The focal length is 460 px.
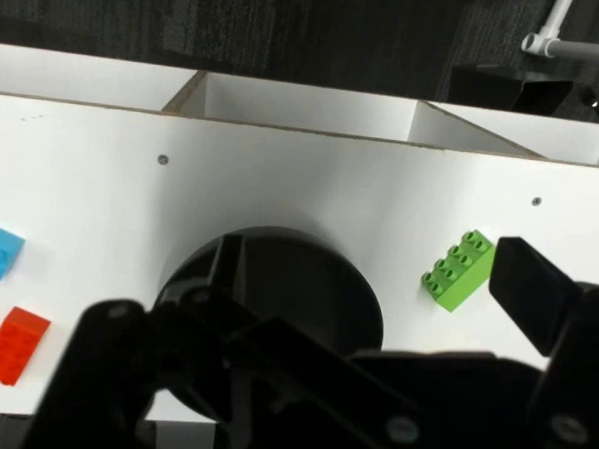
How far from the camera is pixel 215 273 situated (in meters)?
0.127

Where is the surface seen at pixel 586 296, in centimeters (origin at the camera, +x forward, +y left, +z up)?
(12.0, -7.3, -1.8)

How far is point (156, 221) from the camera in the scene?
35.5 cm

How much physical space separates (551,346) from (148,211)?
0.964 ft

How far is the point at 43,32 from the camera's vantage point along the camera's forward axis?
1099 millimetres

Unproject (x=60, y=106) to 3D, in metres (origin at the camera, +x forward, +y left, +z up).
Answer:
(0.321, 0.171, 0.084)

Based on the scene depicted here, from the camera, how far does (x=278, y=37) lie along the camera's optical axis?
3.728ft

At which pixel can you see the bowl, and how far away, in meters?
[318,281], 0.351 meters

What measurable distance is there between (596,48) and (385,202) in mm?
932

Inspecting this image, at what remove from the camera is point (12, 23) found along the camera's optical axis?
1.085 metres

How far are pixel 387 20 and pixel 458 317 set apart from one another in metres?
0.913

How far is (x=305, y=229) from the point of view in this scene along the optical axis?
1.214ft

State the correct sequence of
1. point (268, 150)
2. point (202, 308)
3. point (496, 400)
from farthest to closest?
point (268, 150), point (202, 308), point (496, 400)

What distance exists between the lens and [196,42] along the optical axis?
1129mm

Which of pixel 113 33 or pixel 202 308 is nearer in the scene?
pixel 202 308

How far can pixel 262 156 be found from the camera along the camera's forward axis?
1.135 ft

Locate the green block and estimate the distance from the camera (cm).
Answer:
[458, 269], 42.6 cm

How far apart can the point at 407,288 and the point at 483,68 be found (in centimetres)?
88.5

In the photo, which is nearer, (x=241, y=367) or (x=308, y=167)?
(x=241, y=367)
